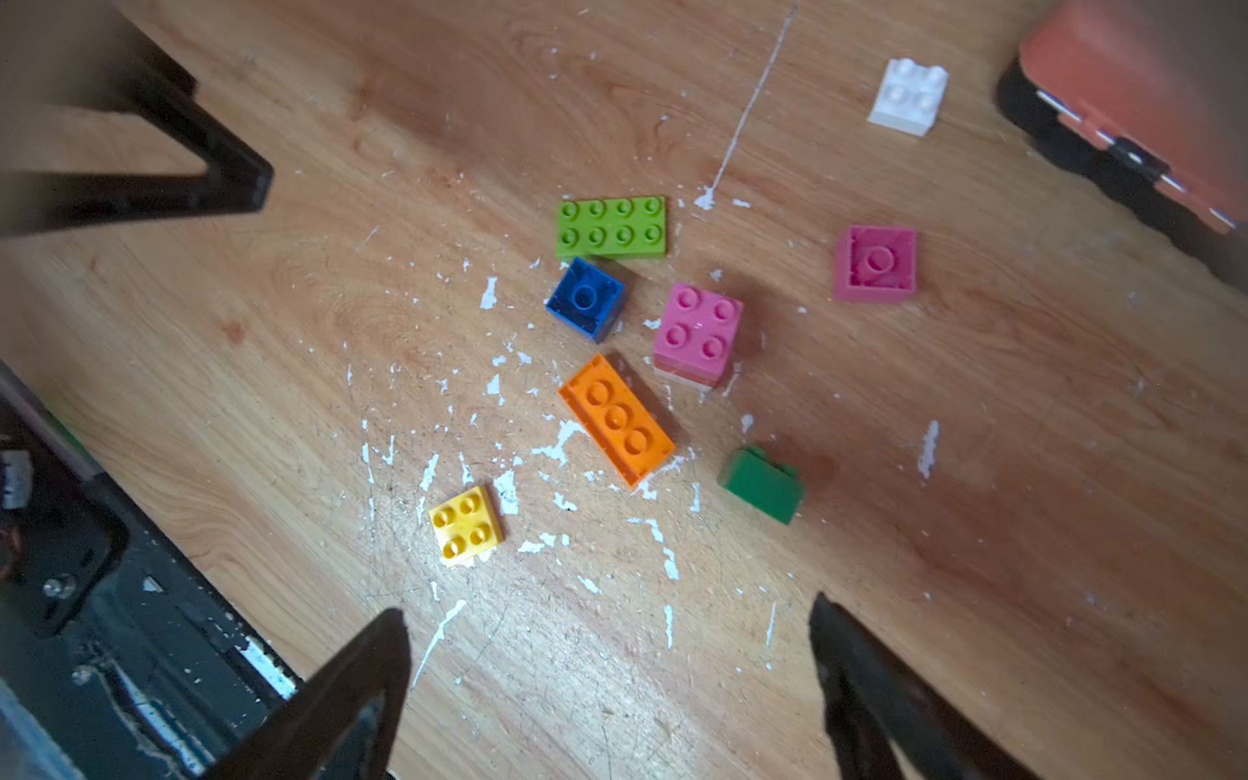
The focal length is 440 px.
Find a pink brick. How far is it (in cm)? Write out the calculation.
Pixel: (695, 337)
Opposite edges: (661, 325), (733, 346)
Apparent size = sqrt((733 - 661)**2 + (346 - 325)**2) = 75 px
True size ~ 3.2 cm
Depth = focal length * true size / apparent size = 440 * 3.2 / 75 = 18.8 cm
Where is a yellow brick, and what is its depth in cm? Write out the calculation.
Pixel: (465, 524)
Opposite edges: (438, 540), (494, 512)
Apparent size = sqrt((494 - 438)**2 + (540 - 512)**2) = 63 px
True size ~ 3.4 cm
Depth = focal length * true size / apparent size = 440 * 3.4 / 63 = 23.7 cm
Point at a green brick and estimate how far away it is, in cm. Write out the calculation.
Pixel: (604, 229)
Opposite edges: (557, 229), (665, 226)
Apparent size = sqrt((665 - 557)**2 + (229 - 226)**2) = 108 px
True size ~ 6.3 cm
Depth = focal length * true size / apparent size = 440 * 6.3 / 108 = 25.7 cm
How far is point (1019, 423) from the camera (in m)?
0.22
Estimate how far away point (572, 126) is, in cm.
27.9
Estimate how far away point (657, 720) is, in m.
0.22
